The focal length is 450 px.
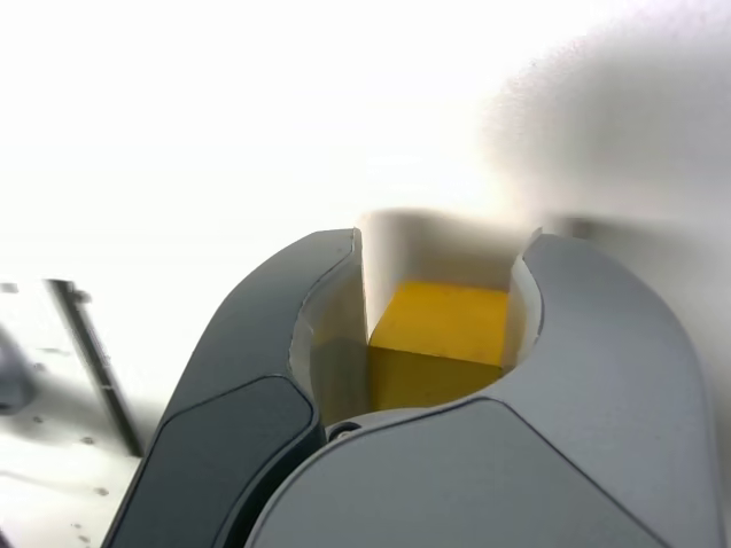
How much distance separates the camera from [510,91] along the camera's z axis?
14.2 cm

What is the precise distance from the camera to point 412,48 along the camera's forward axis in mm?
145

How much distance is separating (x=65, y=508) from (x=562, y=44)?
0.536 m

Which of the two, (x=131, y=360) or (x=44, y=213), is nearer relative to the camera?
(x=44, y=213)

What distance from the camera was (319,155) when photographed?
173 millimetres

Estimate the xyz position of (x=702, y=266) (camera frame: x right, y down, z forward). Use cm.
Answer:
(11.1, -0.2, 14.7)

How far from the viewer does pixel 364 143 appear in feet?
0.542

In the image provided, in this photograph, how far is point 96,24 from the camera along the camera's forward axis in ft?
0.584

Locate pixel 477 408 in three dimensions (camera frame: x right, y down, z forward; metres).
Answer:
(0.016, 0.019, 0.062)

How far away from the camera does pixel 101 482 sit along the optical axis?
0.369m

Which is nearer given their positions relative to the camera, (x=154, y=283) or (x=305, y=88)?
(x=305, y=88)

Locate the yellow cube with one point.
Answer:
[441, 342]

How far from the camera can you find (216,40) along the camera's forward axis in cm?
16.5

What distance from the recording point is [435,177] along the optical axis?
0.162 meters

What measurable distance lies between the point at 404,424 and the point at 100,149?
0.691ft

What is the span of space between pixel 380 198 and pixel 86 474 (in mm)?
369

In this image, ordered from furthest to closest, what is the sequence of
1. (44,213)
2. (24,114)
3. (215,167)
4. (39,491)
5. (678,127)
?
1. (39,491)
2. (44,213)
3. (24,114)
4. (215,167)
5. (678,127)

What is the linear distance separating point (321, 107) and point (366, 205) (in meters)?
0.040
